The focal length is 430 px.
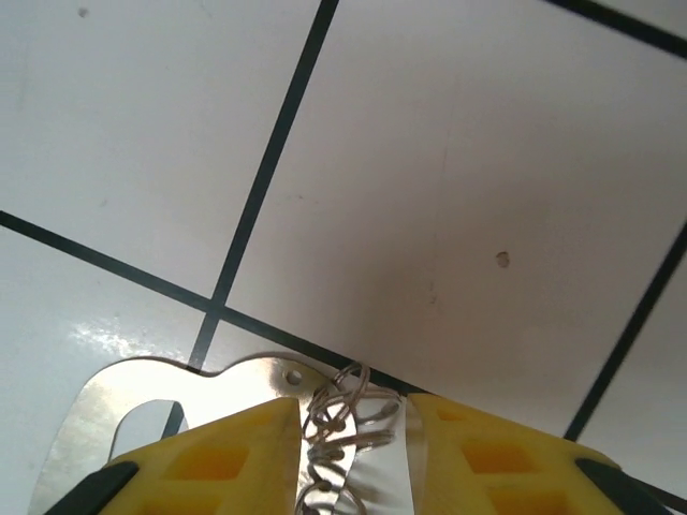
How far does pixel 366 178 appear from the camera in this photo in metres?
0.104

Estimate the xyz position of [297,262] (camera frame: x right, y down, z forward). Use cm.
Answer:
(-1.2, 0.0, 10.9)

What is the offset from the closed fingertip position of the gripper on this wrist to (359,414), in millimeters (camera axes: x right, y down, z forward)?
(2, 7, 21)

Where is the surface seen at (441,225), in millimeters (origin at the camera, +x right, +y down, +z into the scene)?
(24, -9, 104)

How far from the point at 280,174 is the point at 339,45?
33mm

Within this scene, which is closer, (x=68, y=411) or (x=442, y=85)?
(x=442, y=85)

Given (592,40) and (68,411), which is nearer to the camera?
(592,40)

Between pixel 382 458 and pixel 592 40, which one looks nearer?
pixel 592 40

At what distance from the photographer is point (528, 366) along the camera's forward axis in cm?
10.9

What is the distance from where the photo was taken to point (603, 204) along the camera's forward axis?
101 millimetres

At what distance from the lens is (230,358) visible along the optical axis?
0.114 m

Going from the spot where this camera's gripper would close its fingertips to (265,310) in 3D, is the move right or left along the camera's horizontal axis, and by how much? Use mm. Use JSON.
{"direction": "left", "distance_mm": 22}

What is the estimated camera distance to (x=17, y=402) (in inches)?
4.78

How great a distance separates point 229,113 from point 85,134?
3.8 cm

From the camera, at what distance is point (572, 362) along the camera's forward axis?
10.8 centimetres

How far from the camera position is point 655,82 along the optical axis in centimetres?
9.6

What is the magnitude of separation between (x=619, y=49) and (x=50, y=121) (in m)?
0.138

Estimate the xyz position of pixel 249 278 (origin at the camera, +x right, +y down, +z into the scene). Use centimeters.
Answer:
(-2.4, 0.4, 11.0)

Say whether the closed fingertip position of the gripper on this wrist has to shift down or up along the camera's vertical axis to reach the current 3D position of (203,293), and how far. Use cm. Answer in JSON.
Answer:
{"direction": "up", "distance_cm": 2.6}

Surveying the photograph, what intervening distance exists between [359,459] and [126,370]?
0.069 metres

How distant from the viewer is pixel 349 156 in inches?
4.06

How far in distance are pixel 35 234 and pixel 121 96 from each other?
44 millimetres

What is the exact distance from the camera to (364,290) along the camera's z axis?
0.356 ft

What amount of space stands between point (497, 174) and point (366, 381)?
62 millimetres

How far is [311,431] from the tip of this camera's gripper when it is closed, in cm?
2.7
